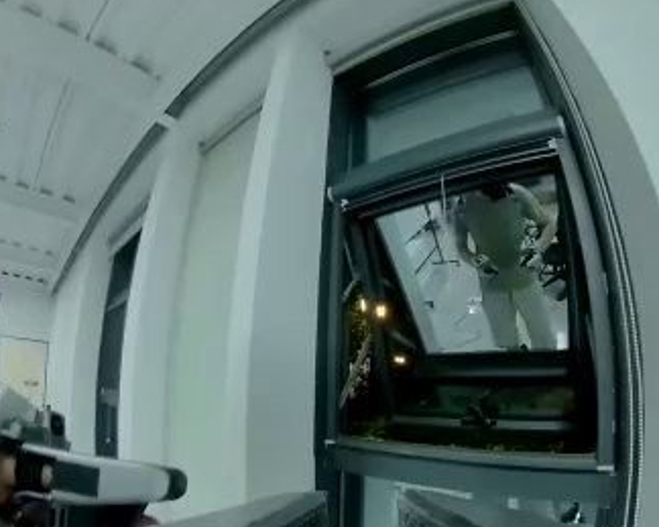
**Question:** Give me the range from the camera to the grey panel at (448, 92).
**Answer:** 47.6 in

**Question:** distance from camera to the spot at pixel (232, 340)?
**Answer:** 27.8 in

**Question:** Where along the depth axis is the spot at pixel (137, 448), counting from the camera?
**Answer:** 42.0 in

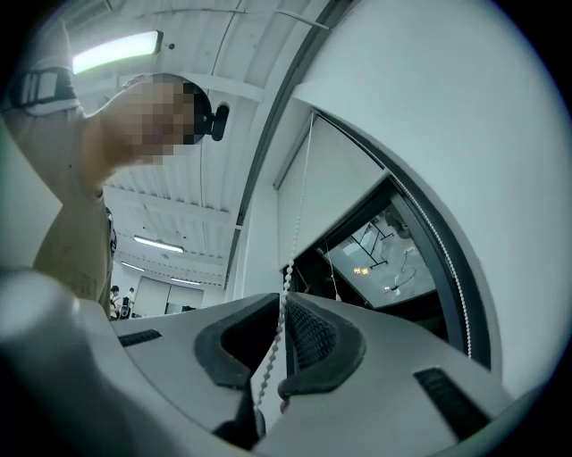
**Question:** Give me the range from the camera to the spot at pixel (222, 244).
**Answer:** 109.9 in

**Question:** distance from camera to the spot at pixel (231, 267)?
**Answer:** 129.0 in

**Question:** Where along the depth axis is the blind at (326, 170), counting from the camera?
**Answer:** 24.2 in

